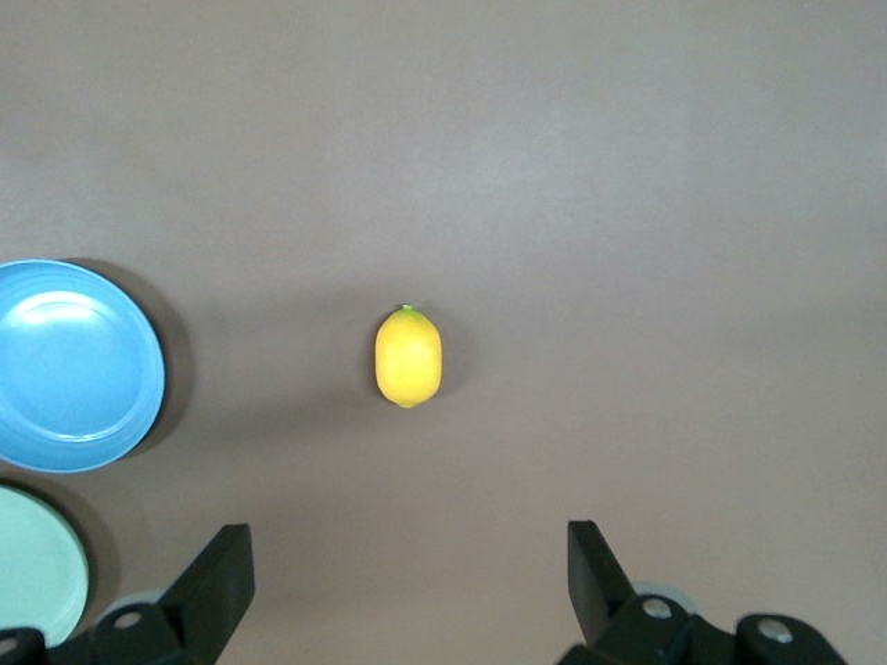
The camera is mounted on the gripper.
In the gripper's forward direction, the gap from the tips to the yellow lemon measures 30.3 cm.
